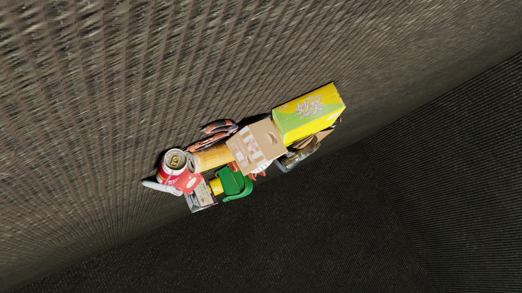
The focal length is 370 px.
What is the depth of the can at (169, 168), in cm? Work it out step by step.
Opposite edges: (177, 148), (163, 184)
True span: about 8.6 cm
Apparent span = sqrt((177 - 163)^2 + (184 - 148)^2) = 39 px
Depth = focal length * true span / apparent span = 370 * 8.6 / 39 = 81.6 cm
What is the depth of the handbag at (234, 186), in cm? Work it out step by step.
Opposite edges: (227, 165), (235, 199)
True span: about 12.6 cm
Apparent span = sqrt((235 - 227)^2 + (199 - 165)^2) = 35 px
Depth = focal length * true span / apparent span = 370 * 12.6 / 35 = 133.2 cm
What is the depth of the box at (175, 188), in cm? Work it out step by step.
Opposite edges: (147, 187), (201, 174)
True span: about 15.4 cm
Apparent span = sqrt((201 - 147)^2 + (187 - 174)^2) = 56 px
Depth = focal length * true span / apparent span = 370 * 15.4 / 56 = 101.8 cm
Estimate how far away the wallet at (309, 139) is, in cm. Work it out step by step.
Opposite edges: (292, 147), (333, 130)
True span: about 13.9 cm
Apparent span = sqrt((333 - 292)^2 + (147 - 130)^2) = 44 px
Depth = focal length * true span / apparent span = 370 * 13.9 / 44 = 116.9 cm
